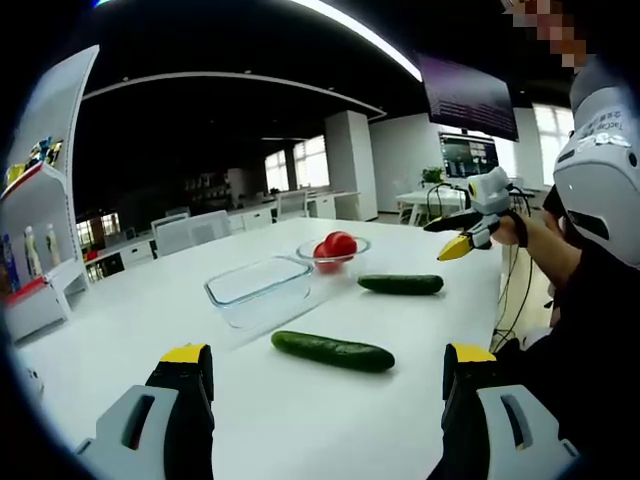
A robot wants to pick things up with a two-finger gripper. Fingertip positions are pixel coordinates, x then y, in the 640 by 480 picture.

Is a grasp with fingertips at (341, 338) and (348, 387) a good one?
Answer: Yes

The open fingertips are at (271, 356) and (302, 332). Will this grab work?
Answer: No

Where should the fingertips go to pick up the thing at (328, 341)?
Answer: [[323, 380], [330, 336]]

